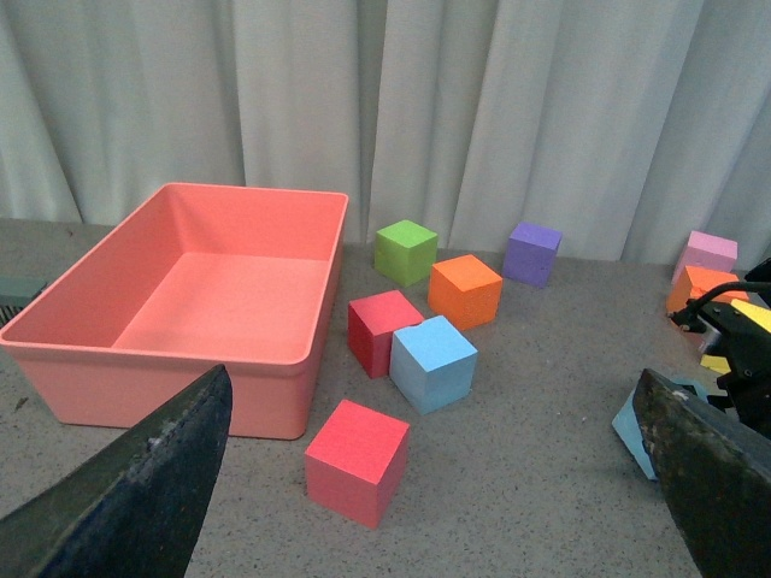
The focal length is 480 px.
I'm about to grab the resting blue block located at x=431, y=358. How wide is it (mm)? 85
